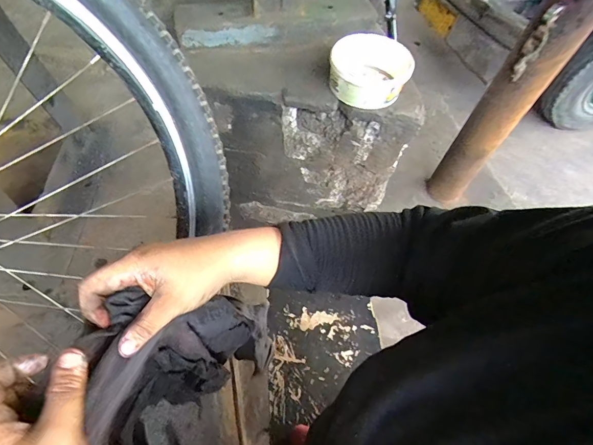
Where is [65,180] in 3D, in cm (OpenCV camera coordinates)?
(-46.7, -8.5, 67.8)

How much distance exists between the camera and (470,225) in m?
0.32

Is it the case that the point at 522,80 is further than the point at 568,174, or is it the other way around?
the point at 568,174

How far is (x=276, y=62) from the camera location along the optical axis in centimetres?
100.1

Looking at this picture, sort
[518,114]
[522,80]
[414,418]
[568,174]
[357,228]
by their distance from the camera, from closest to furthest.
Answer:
1. [414,418]
2. [357,228]
3. [522,80]
4. [518,114]
5. [568,174]

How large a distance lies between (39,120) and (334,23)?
31.29 inches

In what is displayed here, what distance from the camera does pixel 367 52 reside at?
933 mm

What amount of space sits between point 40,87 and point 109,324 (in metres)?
0.55

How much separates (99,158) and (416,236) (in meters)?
0.69

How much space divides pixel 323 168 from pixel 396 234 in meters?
0.76

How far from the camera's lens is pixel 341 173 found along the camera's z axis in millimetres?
1094

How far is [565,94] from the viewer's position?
1.88 meters

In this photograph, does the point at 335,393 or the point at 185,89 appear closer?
the point at 185,89

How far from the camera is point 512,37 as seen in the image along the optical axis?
5.179 ft

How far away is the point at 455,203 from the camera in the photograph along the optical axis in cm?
158.4

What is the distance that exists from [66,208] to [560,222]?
0.75 metres

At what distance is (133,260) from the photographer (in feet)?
0.89

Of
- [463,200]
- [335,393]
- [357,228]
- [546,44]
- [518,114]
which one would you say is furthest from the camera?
[463,200]

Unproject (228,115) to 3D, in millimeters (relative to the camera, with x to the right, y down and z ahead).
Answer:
(-195, -300, 986)

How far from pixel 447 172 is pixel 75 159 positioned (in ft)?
4.21

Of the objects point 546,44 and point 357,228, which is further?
point 546,44

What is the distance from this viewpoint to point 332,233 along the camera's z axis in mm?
347

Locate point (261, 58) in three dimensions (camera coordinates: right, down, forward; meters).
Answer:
(-0.102, -0.464, 0.997)
